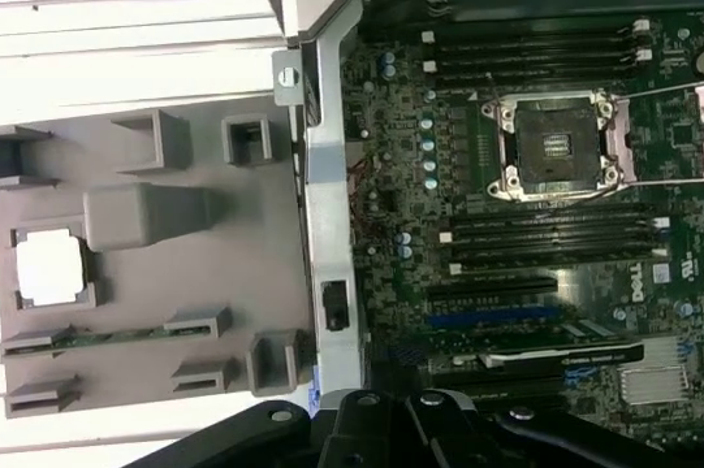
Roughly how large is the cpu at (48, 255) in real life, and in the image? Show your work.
Physical size ≈ 5.0 cm
Edges: (46, 230), (53, 303)
Size in the image = sqrt((53 - 46)^2 + (303 - 230)^2) = 73 px
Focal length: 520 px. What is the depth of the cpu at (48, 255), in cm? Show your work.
Depth = focal length * physical size / size in the image = 520 * 5.0 / 73 = 35.6 cm
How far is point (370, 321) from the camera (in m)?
0.350
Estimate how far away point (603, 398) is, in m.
0.357
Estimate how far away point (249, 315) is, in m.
0.364
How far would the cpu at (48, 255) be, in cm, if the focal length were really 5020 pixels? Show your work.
Depth = focal length * physical size / size in the image = 5020 * 5.0 / 73 = 343.8 cm
